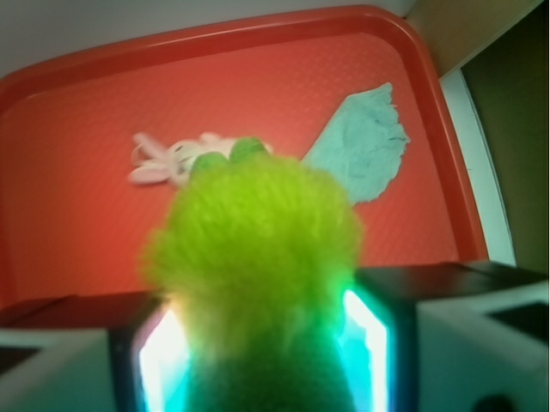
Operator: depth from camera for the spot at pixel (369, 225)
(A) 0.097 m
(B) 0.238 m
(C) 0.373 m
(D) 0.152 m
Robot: (B) 0.238 m
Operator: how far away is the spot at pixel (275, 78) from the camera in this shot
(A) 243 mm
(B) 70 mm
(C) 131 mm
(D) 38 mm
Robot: (A) 243 mm
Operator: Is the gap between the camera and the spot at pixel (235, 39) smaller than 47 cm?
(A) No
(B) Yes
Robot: (B) Yes
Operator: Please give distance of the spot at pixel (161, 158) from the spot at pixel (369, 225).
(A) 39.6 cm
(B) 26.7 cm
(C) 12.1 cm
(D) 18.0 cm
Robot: (D) 18.0 cm
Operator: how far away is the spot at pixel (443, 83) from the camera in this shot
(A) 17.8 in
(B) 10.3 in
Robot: (B) 10.3 in
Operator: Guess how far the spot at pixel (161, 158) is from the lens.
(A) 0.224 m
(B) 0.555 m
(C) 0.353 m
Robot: (A) 0.224 m
